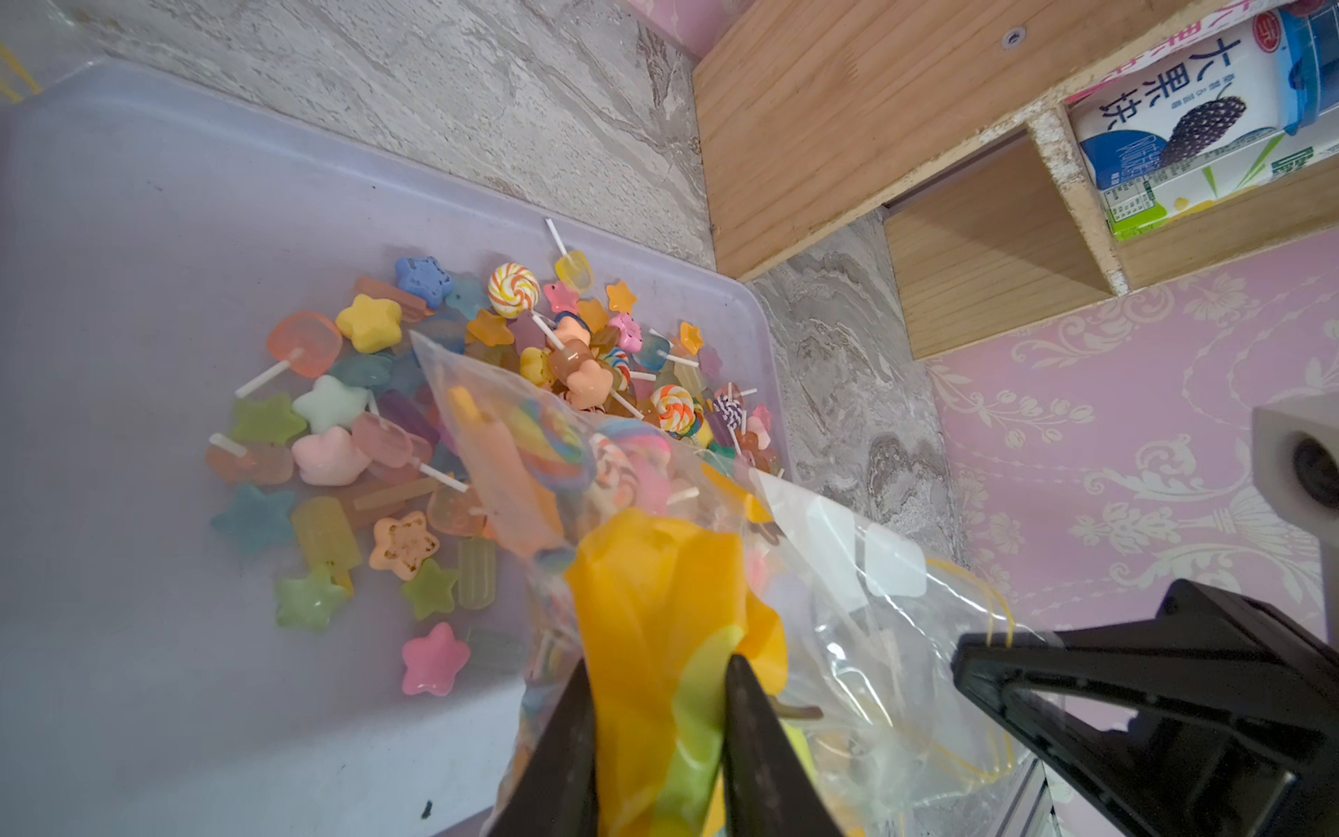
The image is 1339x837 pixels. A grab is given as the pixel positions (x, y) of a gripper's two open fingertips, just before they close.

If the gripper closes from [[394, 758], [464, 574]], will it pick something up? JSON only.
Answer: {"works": true}

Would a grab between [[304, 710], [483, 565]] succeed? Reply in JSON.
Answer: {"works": false, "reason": "slips"}

